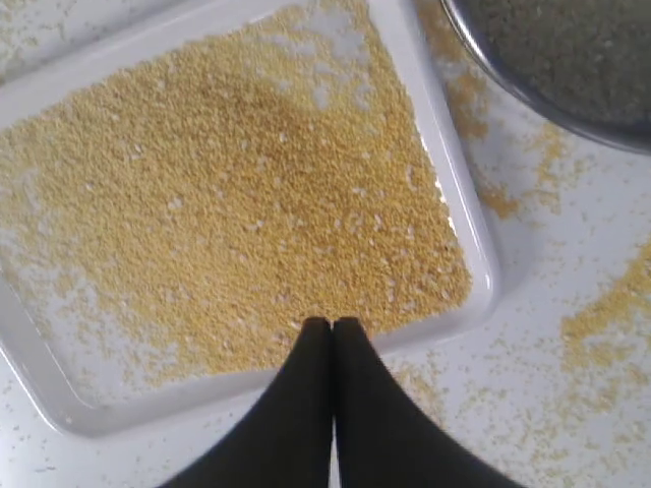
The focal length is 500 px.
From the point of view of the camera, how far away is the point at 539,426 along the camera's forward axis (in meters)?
0.267

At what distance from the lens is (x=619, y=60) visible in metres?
0.209

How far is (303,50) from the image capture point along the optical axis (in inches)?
8.80

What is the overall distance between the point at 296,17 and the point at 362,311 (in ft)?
0.467

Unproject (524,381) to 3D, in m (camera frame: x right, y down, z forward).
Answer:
(0.103, 0.083, 0.260)

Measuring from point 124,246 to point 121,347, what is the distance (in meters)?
0.060

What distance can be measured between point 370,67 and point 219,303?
0.456 feet

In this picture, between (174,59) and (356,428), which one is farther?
(174,59)

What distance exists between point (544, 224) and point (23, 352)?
10.97 inches

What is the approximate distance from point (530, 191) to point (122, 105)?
0.195 meters

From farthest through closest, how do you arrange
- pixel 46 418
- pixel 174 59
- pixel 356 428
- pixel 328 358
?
pixel 46 418
pixel 174 59
pixel 328 358
pixel 356 428

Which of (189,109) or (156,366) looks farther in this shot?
(156,366)

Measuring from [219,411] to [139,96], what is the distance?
0.175 m

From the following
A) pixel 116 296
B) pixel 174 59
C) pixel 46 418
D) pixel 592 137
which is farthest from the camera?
pixel 46 418

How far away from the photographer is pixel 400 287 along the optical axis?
0.248 meters

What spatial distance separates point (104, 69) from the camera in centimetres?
23.2

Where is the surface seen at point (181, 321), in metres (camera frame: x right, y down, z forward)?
(-0.075, 0.053, 0.266)

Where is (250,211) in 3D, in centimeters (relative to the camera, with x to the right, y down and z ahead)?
(-3.5, -0.5, 24.1)

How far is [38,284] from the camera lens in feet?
0.879

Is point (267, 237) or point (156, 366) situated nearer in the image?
point (267, 237)

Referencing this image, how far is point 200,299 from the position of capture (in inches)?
10.27

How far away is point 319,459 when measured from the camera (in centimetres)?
6.7

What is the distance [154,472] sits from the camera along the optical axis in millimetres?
300
